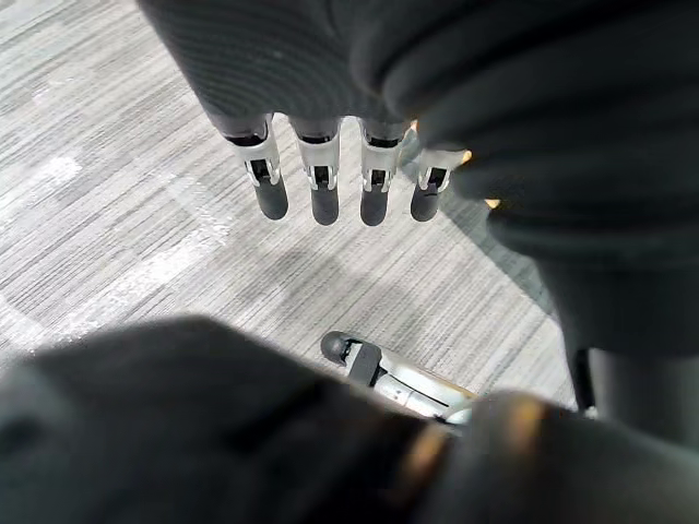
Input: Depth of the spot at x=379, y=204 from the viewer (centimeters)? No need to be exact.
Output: I'd say 18 cm.
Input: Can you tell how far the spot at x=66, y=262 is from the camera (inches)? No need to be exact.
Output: Estimated at 23 in.
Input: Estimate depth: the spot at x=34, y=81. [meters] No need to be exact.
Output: The depth is 0.66 m.
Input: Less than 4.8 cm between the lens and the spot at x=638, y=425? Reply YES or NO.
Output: NO
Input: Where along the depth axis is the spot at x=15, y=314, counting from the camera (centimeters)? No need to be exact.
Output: That's 56 cm.
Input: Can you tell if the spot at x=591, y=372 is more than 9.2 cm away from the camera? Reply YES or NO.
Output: NO
